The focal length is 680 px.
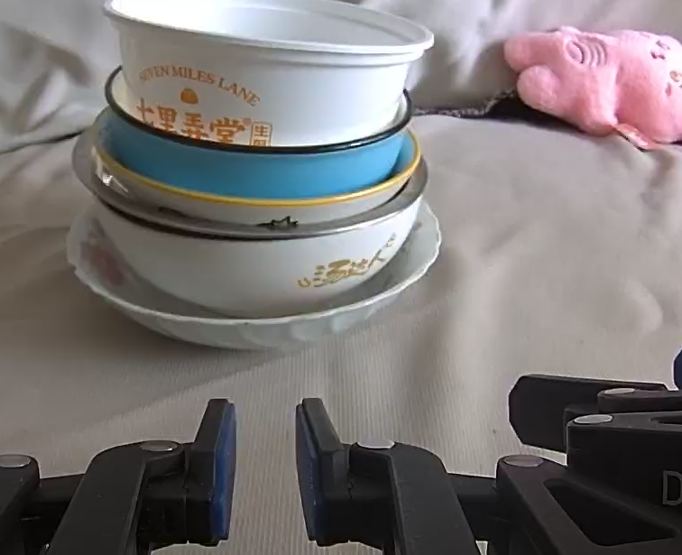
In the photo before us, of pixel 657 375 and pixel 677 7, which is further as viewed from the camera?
pixel 677 7

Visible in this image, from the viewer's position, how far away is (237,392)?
0.919ft

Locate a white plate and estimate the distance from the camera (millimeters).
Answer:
(259, 324), 278 millimeters

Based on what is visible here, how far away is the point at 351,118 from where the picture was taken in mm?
257

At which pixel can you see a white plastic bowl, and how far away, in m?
(268, 67), 0.232 m

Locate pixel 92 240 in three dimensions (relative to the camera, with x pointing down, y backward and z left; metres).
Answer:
(-0.017, -0.305, 0.117)

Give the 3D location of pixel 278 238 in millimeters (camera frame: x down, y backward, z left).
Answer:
(-15, -261, 24)

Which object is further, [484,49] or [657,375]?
[484,49]

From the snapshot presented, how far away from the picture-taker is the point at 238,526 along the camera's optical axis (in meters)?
0.220

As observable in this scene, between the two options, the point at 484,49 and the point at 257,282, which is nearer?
the point at 257,282

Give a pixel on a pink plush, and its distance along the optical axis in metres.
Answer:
(620, 89), 0.632 metres

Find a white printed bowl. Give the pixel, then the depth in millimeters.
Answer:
(259,265), 267 millimeters

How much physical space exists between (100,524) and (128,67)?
0.218 meters

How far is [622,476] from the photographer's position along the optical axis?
0.106m

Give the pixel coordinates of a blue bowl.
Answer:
[259,171]

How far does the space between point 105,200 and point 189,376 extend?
0.084 metres

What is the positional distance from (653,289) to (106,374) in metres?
0.307

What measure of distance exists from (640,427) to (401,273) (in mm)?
204

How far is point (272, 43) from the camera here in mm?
223

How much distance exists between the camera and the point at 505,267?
383 mm

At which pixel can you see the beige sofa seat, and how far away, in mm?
[575,234], 428 mm

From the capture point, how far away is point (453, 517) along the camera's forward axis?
8.2 centimetres

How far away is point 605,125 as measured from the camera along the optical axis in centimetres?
63.2
